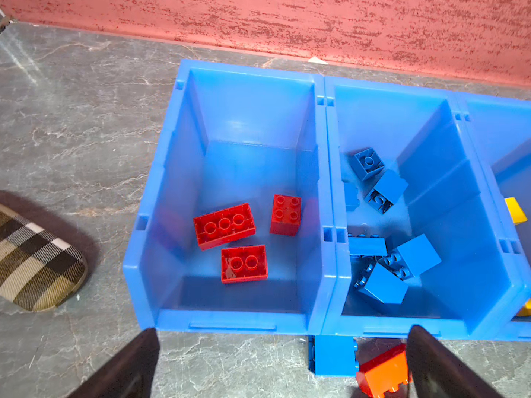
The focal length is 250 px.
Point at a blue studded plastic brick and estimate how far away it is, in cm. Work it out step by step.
Location: (333, 350)
Endpoints: (308, 356), (355, 356)
Size in the image = 355 - 308 = 47 px
Physical size ~ 4.3 cm
Depth = focal length * physical size / size in the image = 250 * 4.3 / 47 = 22.9 cm
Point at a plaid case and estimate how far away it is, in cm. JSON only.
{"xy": [25, 263], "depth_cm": 23.4}
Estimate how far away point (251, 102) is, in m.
0.291
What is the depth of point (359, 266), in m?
0.299
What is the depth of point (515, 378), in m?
0.272
